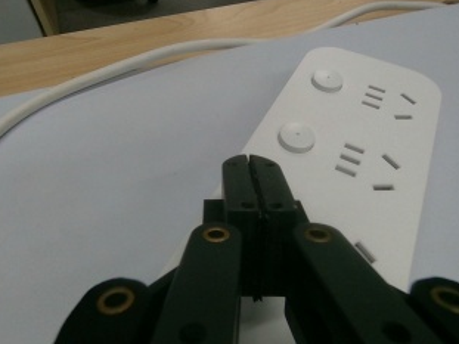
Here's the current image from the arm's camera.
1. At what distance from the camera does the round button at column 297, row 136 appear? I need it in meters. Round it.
Roughly 0.13 meters.
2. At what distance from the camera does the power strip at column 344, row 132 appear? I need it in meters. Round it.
Roughly 0.13 meters.
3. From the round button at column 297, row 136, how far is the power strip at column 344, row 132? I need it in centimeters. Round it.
Roughly 2 centimeters.
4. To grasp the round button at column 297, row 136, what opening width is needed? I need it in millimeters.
Roughly 14 millimeters.
